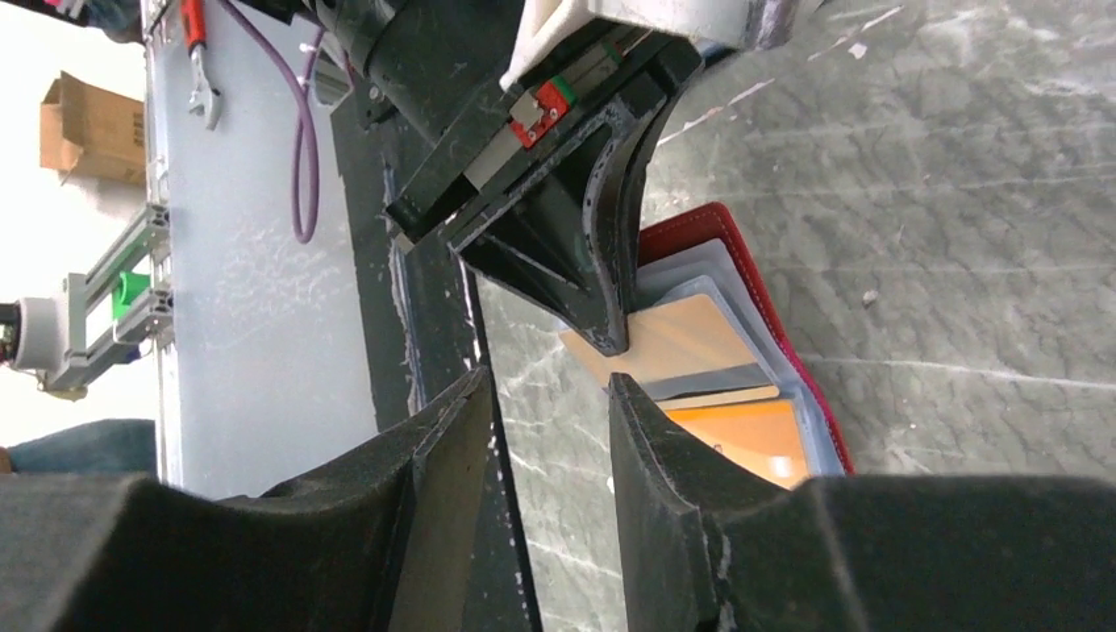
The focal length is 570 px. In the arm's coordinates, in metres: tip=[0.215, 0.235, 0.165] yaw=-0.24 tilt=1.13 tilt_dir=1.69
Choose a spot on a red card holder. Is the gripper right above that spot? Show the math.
Red card holder: pixel (703, 224)
Where the gripper would land: (707, 387)
Error right in the picture ≈ 0.011 m
Error up in the picture ≈ 0.060 m
Picture right, in the arm's axes = (cos(yaw), sin(yaw)) = (cos(-0.24), sin(-0.24)) = (0.971, -0.238)
Picture up, in the arm's axes = (-sin(yaw), cos(yaw)) = (0.238, 0.971)
Move = error right × picture right + error up × picture up = 0.011 × (0.971, -0.238) + 0.060 × (0.238, 0.971) = (0.025, 0.056) m
Goal = tip + move = (0.215, 0.235) + (0.025, 0.056) = (0.240, 0.291) m
Distance to move = √(0.025² + 0.056²) = 0.061 m
Lined up (within 0.02 m)? 0.061 ≥ 0.02, so no
